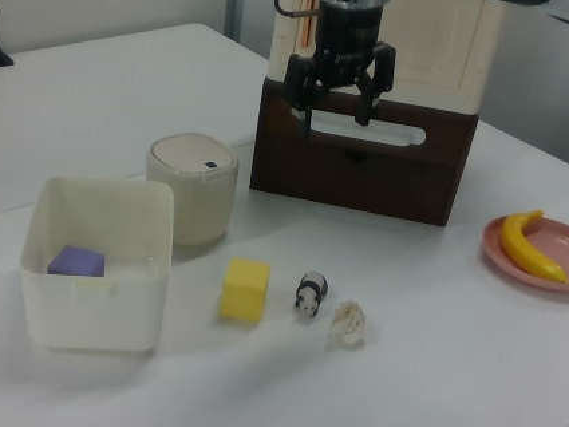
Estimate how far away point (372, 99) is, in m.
1.037
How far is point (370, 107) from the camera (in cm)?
103.7
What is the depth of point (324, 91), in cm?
98.1
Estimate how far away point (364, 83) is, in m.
1.004
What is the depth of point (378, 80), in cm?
104.2
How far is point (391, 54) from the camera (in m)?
1.004
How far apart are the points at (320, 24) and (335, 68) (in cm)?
5.6
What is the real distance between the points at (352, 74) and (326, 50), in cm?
5.7
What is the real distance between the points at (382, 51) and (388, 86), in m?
0.048
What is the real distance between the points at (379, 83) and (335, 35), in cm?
12.4
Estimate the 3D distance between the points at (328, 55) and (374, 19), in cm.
6.7
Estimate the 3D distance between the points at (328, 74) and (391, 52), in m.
0.090
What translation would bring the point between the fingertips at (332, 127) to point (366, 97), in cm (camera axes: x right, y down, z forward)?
4.2, -3.9, -0.3
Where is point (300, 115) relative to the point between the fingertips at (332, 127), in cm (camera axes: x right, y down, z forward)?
-4.5, -1.0, -4.2
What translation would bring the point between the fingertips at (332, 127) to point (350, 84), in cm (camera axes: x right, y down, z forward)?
1.6, -4.8, -3.9
